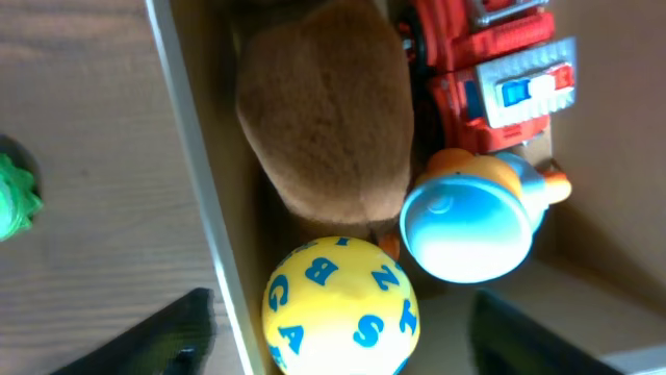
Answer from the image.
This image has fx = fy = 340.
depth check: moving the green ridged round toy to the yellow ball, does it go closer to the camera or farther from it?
closer
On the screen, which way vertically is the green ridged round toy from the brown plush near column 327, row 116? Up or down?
down
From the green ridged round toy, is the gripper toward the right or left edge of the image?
right
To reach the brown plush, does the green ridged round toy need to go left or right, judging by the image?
right
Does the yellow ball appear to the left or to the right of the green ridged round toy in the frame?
right
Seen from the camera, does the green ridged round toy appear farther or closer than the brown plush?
farther
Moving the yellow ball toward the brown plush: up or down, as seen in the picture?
up
